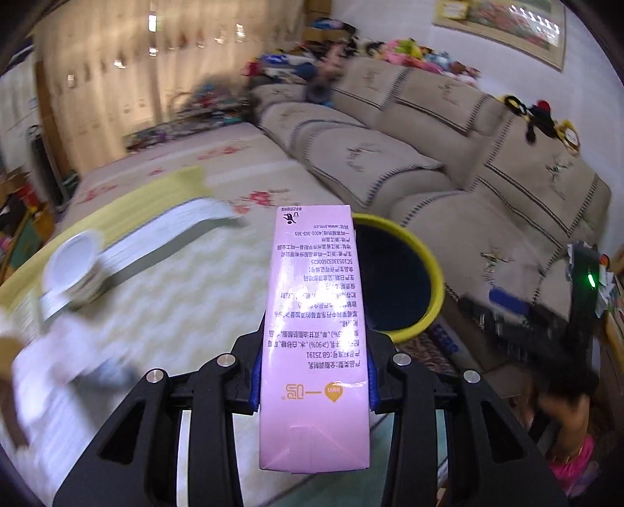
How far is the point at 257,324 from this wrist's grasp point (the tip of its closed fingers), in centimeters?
9.9

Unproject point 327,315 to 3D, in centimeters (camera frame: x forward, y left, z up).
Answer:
(8.7, -0.7, -2.1)

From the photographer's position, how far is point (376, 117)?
1429 mm

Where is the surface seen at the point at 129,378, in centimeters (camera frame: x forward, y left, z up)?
(15.4, 16.7, -11.3)

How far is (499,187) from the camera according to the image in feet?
2.782

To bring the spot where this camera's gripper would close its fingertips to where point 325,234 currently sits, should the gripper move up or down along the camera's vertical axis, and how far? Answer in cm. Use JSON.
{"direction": "up", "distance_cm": 4.5}

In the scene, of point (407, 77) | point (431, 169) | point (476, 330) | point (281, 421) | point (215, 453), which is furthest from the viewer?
point (407, 77)

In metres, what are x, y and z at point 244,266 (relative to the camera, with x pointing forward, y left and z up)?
(0.253, 0.070, -0.011)

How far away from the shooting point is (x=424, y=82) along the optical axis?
3.534 ft

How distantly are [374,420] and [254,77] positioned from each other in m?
2.466

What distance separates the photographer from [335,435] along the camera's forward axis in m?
0.061

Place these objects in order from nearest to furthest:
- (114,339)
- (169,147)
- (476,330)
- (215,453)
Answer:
(215,453) < (114,339) < (476,330) < (169,147)

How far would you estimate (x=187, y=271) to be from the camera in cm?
24.3

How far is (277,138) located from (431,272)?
1601 mm

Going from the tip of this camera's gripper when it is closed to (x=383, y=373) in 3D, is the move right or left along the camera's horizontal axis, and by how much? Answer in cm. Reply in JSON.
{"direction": "right", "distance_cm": 2.6}

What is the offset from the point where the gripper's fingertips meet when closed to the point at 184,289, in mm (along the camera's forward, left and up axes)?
(97, 132, 1)

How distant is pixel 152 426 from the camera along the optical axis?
0.040m

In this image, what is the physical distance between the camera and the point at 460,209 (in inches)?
31.41

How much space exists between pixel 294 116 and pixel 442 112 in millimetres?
949

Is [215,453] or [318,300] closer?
[215,453]

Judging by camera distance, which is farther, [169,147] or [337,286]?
[169,147]

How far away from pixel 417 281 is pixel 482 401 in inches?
13.58

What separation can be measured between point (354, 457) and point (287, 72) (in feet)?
7.604

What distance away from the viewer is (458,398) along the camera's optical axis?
5.6 cm

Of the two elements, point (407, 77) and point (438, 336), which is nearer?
point (438, 336)

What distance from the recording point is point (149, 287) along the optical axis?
0.222 metres

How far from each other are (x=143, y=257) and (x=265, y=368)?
10.14 inches
